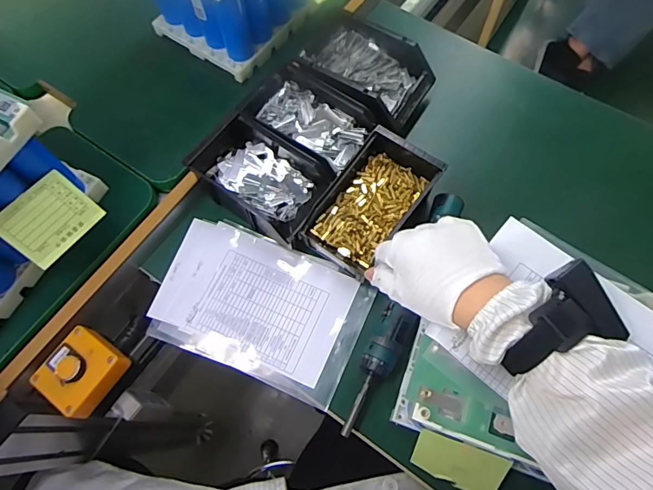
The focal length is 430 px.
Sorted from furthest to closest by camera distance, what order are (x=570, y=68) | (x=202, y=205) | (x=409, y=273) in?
(x=570, y=68) > (x=202, y=205) > (x=409, y=273)

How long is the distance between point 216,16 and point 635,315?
582mm

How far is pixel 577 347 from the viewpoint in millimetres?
315

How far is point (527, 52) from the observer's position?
1.50 meters

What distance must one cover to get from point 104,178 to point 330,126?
0.31m

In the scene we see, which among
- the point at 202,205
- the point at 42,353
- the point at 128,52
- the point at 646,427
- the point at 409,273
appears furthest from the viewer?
the point at 128,52

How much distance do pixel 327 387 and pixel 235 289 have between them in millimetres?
171

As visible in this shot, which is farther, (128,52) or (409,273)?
(128,52)

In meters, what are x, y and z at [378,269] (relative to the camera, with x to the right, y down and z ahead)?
(0.050, 0.023, 0.417)

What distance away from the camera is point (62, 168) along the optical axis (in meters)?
0.51

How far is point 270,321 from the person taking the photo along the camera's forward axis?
1.791 feet

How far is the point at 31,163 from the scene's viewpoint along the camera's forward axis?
0.46 meters

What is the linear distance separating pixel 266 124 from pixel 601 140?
0.49 meters

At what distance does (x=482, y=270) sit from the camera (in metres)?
0.36

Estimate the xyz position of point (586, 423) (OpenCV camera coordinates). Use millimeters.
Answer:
(176, 121, 294)

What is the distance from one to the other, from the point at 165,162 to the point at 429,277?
0.42 meters

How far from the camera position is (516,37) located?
5.043 ft

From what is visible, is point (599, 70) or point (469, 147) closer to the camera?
point (469, 147)

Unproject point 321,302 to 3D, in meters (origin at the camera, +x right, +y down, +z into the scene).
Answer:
(-0.007, 0.073, 0.553)

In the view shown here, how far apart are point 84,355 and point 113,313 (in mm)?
86

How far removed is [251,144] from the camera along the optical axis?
0.60 m

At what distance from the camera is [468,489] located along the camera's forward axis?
0.45m

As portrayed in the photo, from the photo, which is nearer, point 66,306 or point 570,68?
point 66,306
